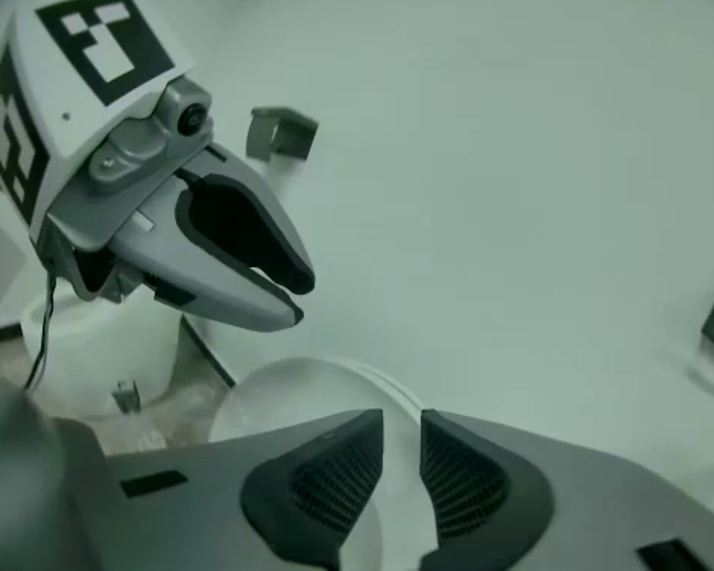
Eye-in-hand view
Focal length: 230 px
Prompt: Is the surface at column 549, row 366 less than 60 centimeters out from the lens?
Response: Yes

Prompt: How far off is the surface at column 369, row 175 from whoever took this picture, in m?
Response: Approx. 0.476 meters

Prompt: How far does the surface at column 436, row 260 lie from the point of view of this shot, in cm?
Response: Approx. 41.4 centimeters

